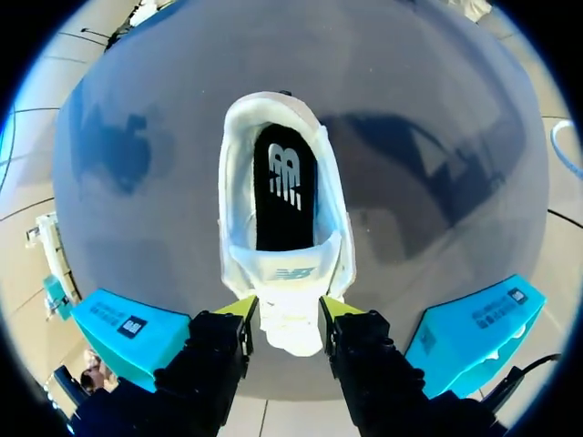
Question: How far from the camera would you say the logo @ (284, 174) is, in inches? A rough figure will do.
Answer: 7 in

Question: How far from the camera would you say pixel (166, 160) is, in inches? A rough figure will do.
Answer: 8 in

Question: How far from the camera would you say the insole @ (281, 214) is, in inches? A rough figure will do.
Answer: 7 in

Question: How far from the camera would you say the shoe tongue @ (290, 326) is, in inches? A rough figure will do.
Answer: 7 in

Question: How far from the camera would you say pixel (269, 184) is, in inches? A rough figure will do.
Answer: 7 in

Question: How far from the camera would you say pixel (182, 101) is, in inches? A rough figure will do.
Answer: 7 in

